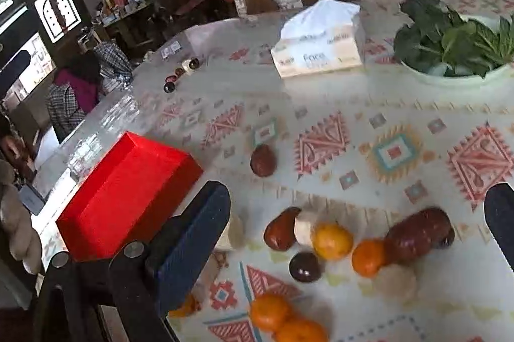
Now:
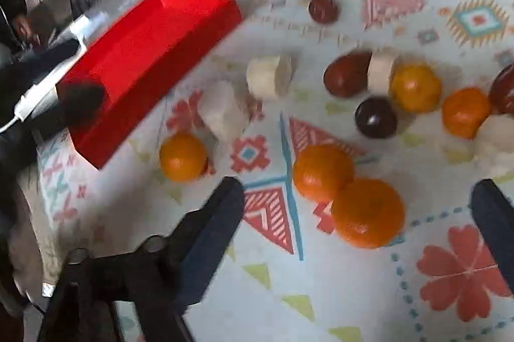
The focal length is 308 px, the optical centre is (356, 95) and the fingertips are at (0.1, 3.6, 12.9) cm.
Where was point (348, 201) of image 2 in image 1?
[285, 336]
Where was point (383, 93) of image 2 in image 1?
[308, 248]
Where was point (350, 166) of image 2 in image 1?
[288, 308]
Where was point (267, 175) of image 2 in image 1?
[237, 311]
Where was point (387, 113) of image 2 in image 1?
[311, 266]
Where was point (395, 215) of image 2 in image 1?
[320, 341]
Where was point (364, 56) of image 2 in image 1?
[292, 216]
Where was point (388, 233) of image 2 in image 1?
out of view
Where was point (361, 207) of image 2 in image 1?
[293, 340]
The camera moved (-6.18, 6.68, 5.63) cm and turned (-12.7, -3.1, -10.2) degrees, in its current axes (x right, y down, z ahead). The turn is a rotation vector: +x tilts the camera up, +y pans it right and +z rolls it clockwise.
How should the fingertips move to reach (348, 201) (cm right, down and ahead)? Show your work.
Same point in image 1: (285, 336)
Lens distortion: too large to triangulate
Estimated depth ≈ 14.0 cm
Right of the camera ≈ -0.4 cm
Down from the camera ≈ 5.1 cm
From the fingertips = (right, down, depth) - fingertips = (-0.4, 5.1, 14.0) - (0.1, 3.6, 12.9) = (-0.5, 1.5, 1.1) cm
Would the fingertips close on that exact spot? maybe
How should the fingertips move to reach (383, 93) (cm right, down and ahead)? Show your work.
Same point in image 1: (308, 248)
Lens distortion: too large to triangulate
Estimated depth ≈ 20.6 cm
Right of the camera = (x - centre x) · depth / focal length = (383 - 356) · 20.6 / 308 = 1.8 cm
Down from the camera = (y - centre y) · depth / focal length = (93 - 95) · 20.6 / 308 = -0.1 cm
From the fingertips = (right, down, depth) - fingertips = (1.8, -0.1, 20.6) - (0.1, 3.6, 12.9) = (1.7, -3.7, 7.7) cm
Would the fingertips close on that exact spot? no
